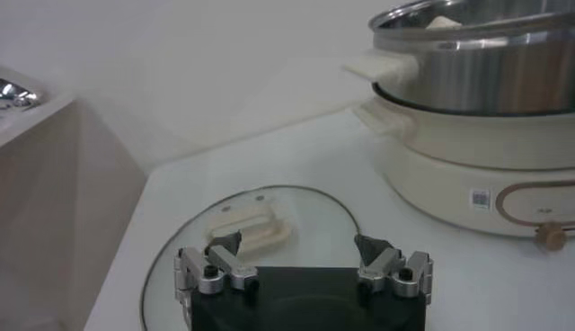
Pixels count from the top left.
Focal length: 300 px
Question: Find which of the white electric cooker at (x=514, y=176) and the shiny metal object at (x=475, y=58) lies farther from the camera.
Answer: white electric cooker

